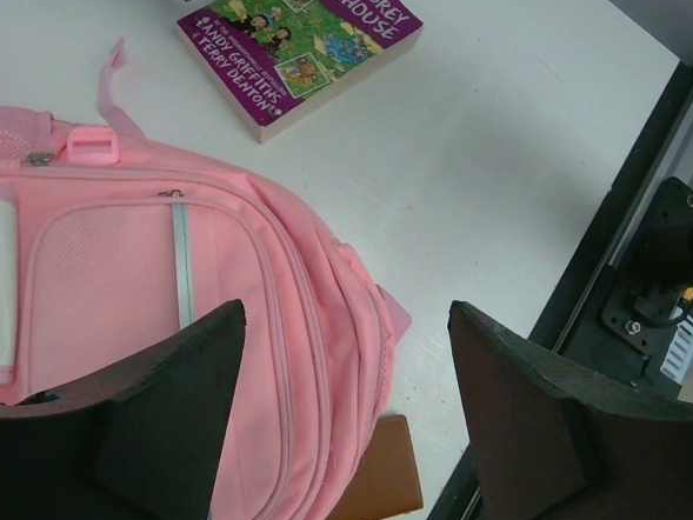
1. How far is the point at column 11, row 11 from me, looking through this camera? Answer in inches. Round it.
I'd estimate 16 inches.
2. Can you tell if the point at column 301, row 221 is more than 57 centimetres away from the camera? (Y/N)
N
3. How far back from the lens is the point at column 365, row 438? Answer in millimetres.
Its depth is about 316 millimetres.
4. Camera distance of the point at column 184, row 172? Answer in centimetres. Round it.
About 34 centimetres from the camera.
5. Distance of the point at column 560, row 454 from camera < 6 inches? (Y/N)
Y
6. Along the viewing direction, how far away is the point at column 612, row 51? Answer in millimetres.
Looks like 536 millimetres.
